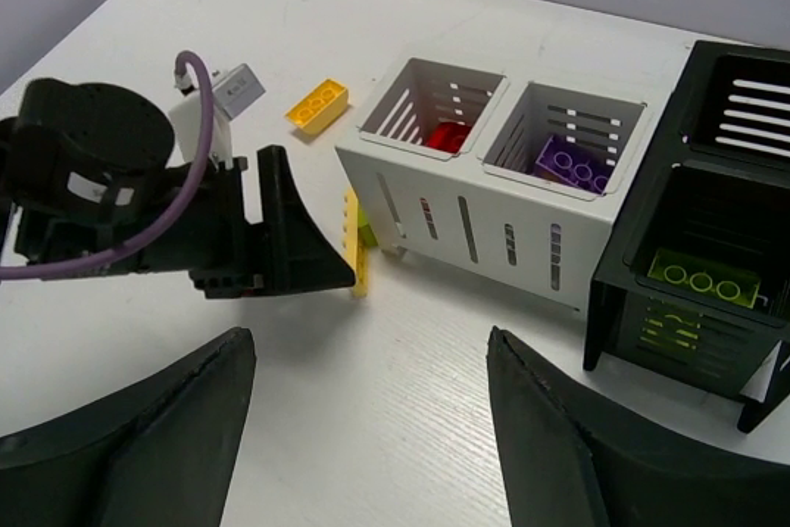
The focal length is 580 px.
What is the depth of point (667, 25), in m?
0.55
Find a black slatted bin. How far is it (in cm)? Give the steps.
Position in the image: (723, 273)
Edge pixels: (693, 384), (777, 51)
Size in the image = √((777 - 693)² + (384 - 51)²) = 343 px
True size ≈ 20.7 cm
Distance = focal length · true size / size in the image = 580 · 20.7 / 343 = 35.0 cm
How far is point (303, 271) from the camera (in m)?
0.41
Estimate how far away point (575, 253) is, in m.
0.35
